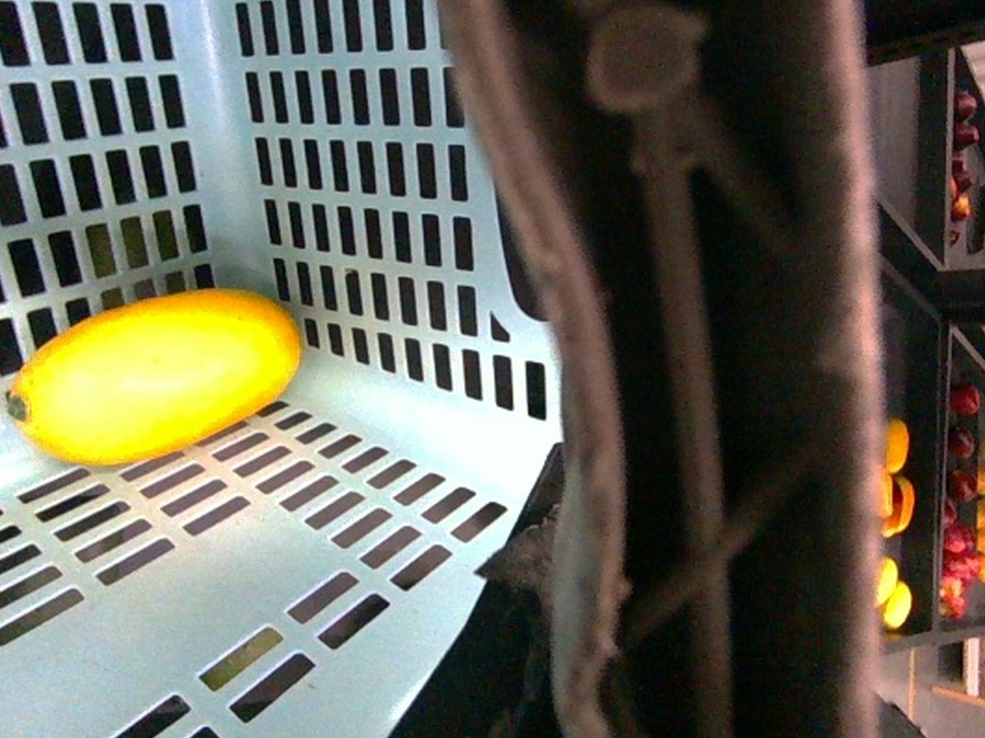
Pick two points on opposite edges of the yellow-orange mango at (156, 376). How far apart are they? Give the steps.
True span ~ 5.9 cm
Edge pixels: (132, 304), (180, 448)
Span in the image = sqrt((180 - 132)**2 + (448 - 304)**2) = 152 px
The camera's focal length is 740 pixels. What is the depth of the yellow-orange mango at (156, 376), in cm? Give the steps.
Depth = focal length * true span / span in the image = 740 * 5.9 / 152 = 28.7 cm
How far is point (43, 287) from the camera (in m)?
0.282
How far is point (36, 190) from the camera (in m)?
0.268
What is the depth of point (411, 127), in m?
0.272
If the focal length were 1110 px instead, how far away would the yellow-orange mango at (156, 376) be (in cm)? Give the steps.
Depth = focal length * true span / span in the image = 1110 * 5.9 / 152 = 43.1 cm
